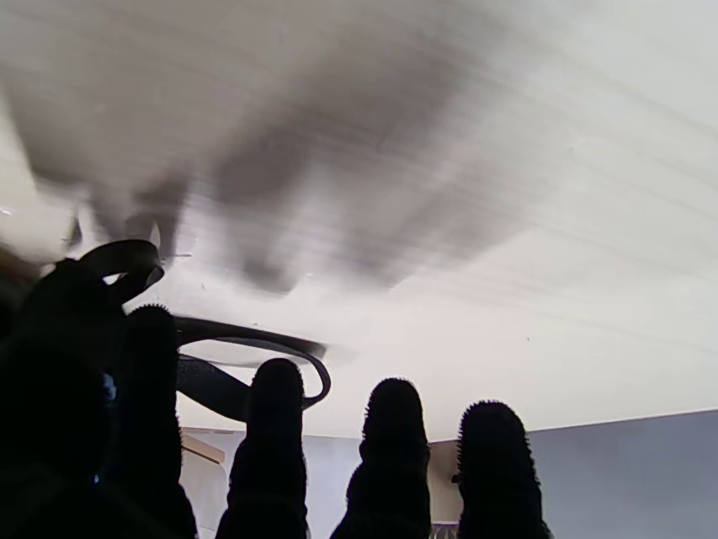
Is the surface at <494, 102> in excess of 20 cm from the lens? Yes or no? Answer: No.
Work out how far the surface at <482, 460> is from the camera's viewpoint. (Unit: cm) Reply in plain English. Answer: I'd say 12.5 cm.
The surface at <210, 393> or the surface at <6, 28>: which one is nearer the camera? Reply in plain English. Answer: The surface at <6, 28> is the nearer one.
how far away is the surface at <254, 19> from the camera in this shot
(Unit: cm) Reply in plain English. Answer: Estimated at 7.5 cm.
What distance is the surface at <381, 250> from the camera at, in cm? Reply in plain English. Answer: Estimated at 15.2 cm.
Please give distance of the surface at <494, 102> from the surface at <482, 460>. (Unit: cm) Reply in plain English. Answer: Looks like 8.7 cm.
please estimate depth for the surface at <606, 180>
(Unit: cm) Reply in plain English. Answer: Somewhere near 12.5 cm.
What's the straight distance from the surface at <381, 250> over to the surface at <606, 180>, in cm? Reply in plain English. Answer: About 6.1 cm, straight-line.
